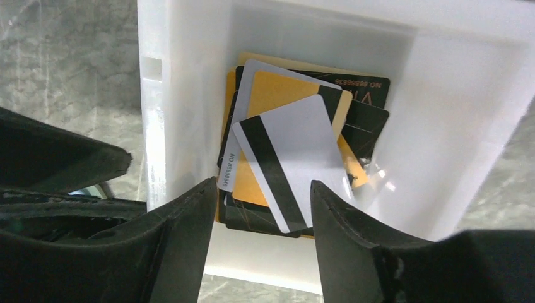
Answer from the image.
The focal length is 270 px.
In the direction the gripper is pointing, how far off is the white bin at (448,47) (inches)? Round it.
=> 2 inches
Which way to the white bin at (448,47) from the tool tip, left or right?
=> right
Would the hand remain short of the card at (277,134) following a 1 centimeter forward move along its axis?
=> yes
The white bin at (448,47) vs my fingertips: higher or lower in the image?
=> higher
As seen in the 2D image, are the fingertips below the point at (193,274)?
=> no
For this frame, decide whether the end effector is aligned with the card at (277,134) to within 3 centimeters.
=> yes
